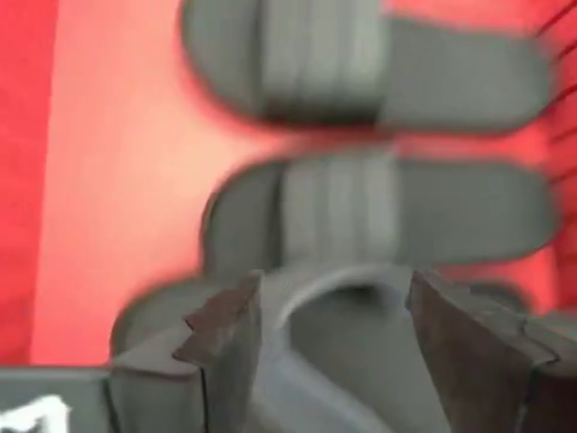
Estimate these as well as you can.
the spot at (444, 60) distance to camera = 30cm.
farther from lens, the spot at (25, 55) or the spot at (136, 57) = The spot at (136, 57).
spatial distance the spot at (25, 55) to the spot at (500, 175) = 34cm.
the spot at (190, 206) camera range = 29cm.
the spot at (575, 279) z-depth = 29cm.
